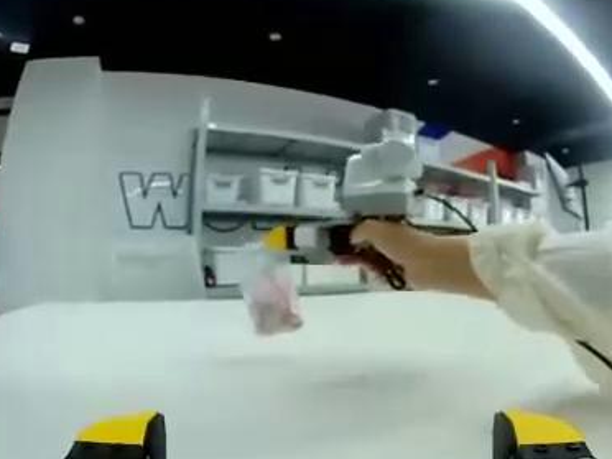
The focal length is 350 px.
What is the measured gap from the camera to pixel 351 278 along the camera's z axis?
2.761m

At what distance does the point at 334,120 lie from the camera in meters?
3.397

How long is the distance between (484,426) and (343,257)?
8.50 inches

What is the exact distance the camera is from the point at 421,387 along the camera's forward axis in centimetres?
30.4

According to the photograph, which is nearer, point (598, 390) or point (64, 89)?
point (598, 390)

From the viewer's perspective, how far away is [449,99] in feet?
11.039

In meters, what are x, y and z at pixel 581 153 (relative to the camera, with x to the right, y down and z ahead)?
(4.110, -1.277, 4.001)

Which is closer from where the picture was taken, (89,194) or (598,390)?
(598,390)

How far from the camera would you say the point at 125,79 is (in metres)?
2.571

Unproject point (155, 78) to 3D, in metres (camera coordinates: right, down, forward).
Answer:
(-1.333, -1.357, 2.692)

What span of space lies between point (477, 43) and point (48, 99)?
358.6 centimetres

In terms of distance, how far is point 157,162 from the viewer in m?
2.654

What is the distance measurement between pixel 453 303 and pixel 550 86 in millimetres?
3298

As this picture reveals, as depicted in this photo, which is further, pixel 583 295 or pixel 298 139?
pixel 298 139

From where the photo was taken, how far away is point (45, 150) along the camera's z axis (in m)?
2.148

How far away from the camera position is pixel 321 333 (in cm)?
60.1

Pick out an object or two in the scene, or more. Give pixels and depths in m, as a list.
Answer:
- white bench (323, 397): 0.292 m
- resealable bag (272, 295): 0.413 m

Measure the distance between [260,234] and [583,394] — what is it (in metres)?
2.844
